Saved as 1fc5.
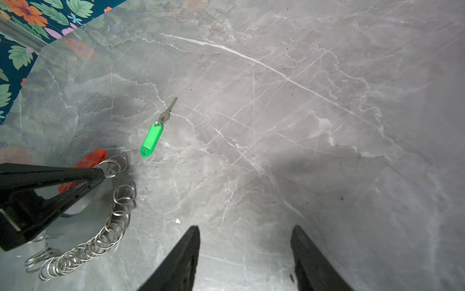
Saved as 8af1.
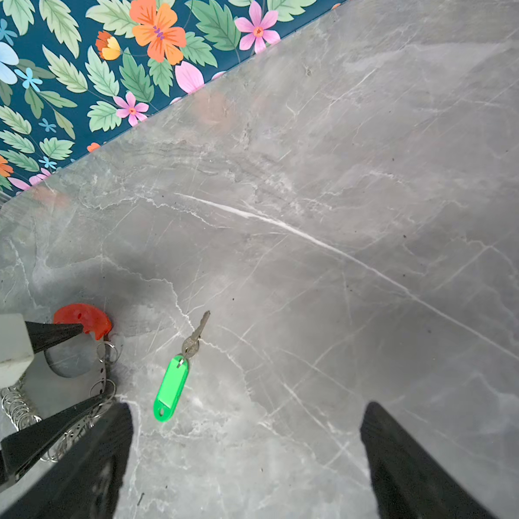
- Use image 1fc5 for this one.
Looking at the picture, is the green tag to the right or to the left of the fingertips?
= left
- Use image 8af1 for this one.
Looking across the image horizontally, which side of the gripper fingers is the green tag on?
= left
